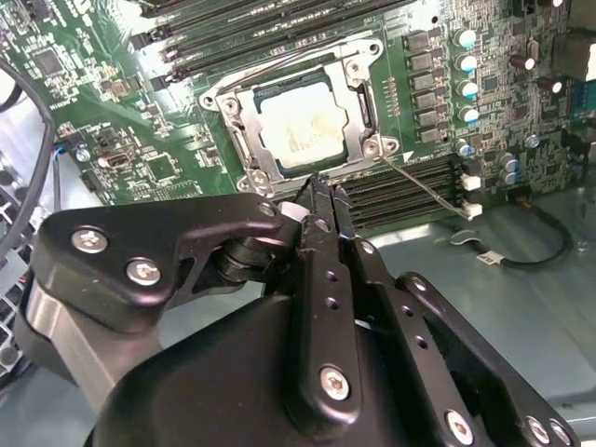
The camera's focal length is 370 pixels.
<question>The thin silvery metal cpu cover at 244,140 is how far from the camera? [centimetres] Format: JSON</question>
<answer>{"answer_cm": 21.4}</answer>
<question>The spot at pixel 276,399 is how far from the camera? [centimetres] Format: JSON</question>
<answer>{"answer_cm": 6.2}</answer>
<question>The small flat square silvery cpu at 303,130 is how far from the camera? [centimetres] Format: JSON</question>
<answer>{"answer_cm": 20.9}</answer>
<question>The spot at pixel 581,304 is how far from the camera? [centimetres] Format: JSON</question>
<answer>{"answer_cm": 17.5}</answer>
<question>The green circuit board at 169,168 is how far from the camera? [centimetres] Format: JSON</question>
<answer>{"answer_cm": 23.0}</answer>
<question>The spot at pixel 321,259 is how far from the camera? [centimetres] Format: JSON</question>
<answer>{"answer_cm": 9.7}</answer>
